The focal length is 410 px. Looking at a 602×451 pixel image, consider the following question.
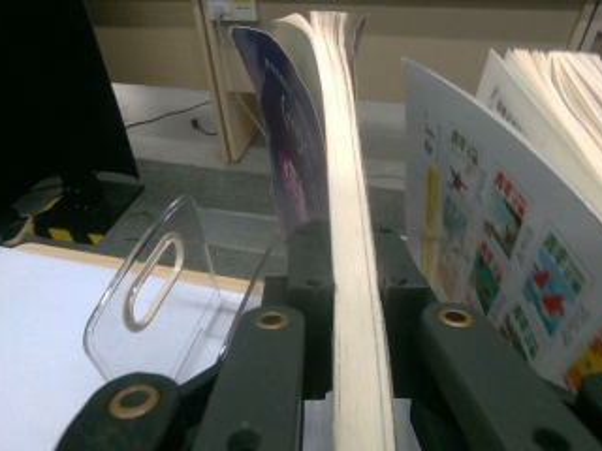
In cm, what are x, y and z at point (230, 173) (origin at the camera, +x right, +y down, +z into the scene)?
(-30.0, -22.1, 174.8)

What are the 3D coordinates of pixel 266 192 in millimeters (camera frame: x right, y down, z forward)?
(-139, -132, 1644)

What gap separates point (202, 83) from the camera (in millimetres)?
1601

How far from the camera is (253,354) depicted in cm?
6.3

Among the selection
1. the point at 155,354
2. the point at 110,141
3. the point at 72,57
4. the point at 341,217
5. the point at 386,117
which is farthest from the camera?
the point at 386,117

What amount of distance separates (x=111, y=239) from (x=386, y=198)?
1.034 metres

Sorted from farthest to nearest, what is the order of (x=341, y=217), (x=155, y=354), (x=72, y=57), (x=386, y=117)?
(x=386, y=117)
(x=72, y=57)
(x=155, y=354)
(x=341, y=217)

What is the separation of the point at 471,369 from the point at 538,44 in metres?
1.471

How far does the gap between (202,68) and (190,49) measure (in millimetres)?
76

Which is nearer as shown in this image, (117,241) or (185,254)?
(185,254)

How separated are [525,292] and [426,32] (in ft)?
4.379

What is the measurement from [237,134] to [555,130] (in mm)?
1723

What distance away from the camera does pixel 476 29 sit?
1.238 meters

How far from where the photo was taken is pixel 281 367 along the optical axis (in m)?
0.060

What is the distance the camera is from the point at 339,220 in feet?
0.292

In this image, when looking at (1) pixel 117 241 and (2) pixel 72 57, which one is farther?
(1) pixel 117 241

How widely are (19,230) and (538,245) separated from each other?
1721mm

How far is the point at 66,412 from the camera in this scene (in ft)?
1.124

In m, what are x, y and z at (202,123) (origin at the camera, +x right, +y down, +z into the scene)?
(-0.499, -0.520, 2.074)

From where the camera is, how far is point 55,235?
4.883ft

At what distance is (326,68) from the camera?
0.132 meters

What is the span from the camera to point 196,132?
202.2cm
